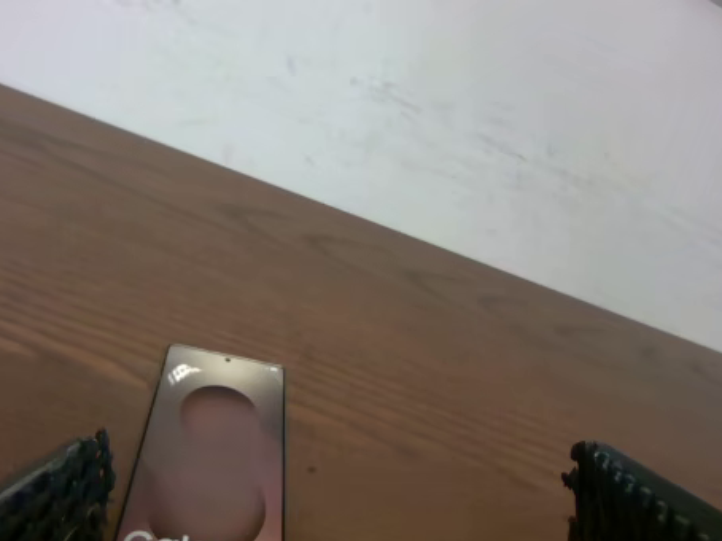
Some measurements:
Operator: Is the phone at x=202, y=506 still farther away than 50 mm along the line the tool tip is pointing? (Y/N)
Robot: Y
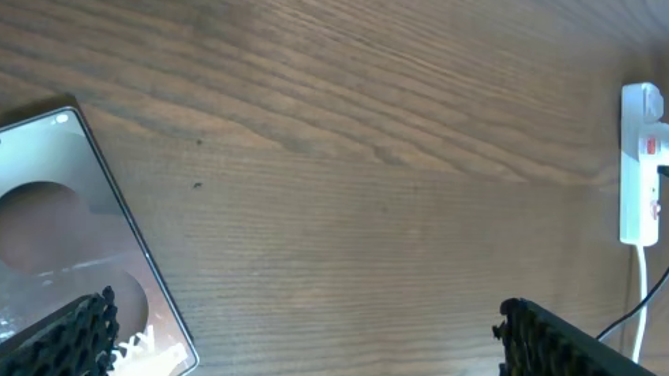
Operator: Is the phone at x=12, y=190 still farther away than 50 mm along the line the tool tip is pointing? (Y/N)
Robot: Y
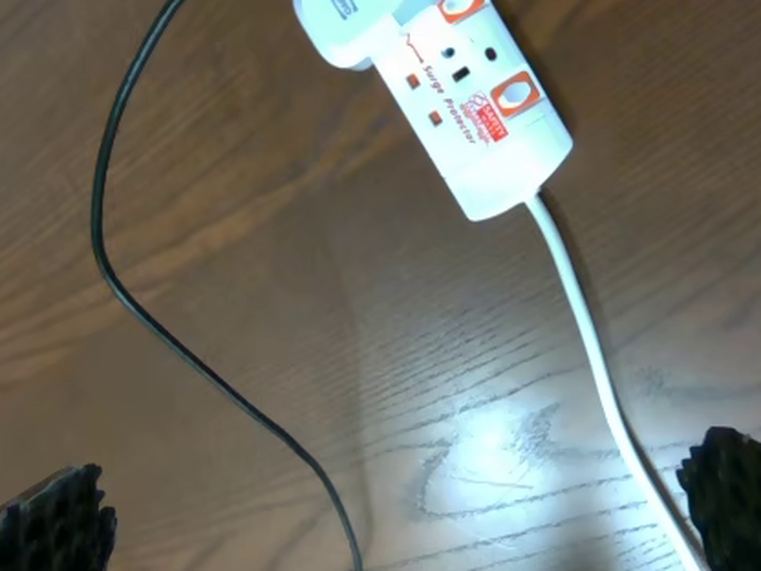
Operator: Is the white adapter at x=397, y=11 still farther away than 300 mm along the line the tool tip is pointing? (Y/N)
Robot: N
